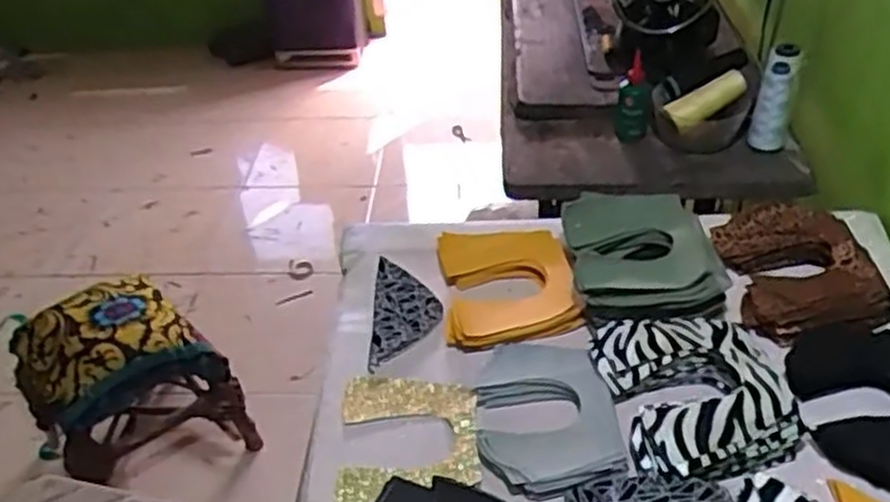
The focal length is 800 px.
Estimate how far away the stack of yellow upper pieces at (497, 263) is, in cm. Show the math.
Endpoints: (445, 313), (582, 313)
Actual span ≈ 14.5 cm
Span in pixels = 582 - 445 = 137 px
Depth = focal length · actual span / span in pixels = 800 · 14.5 / 137 = 84.7 cm
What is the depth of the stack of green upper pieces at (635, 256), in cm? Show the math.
Endpoints: (570, 259), (720, 259)
Actual span ≈ 15.6 cm
Span in pixels = 720 - 570 = 150 px
Depth = focal length · actual span / span in pixels = 800 · 15.6 / 150 = 83.2 cm
